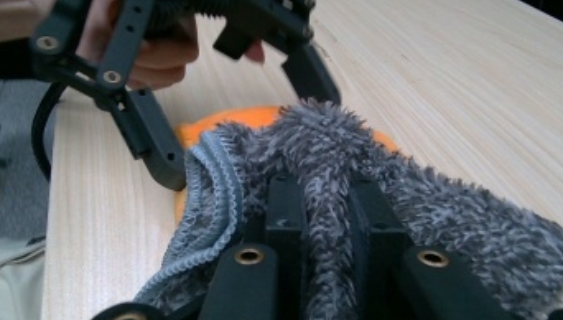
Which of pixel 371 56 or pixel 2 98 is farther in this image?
pixel 2 98

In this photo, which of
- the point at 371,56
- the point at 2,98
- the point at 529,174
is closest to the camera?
the point at 529,174

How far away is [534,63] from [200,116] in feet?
1.191

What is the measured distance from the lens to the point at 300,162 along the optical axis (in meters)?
0.100

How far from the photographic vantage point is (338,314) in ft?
0.251

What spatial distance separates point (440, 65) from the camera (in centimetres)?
38.2

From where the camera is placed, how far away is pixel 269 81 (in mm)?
348

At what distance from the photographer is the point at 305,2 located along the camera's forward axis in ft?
0.671

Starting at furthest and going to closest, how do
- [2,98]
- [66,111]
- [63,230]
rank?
[2,98] → [66,111] → [63,230]

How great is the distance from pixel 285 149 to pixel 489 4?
53.8cm

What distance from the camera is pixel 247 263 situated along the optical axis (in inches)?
2.62

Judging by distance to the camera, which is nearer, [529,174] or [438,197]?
[438,197]

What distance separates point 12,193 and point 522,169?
4.266 ft

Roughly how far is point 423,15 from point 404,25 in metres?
0.046

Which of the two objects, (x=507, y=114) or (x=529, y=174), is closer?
(x=529, y=174)

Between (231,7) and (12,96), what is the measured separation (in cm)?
163.7

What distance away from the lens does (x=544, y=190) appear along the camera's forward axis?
0.258 meters

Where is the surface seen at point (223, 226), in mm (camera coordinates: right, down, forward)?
(-15, 17, 91)

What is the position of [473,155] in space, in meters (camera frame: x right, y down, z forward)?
(0.152, -0.003, 0.282)

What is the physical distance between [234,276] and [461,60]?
16.05 inches

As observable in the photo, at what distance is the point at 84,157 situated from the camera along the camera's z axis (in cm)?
26.9

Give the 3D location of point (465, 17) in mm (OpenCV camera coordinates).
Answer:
(241, -187, 473)

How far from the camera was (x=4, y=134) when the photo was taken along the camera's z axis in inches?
50.30
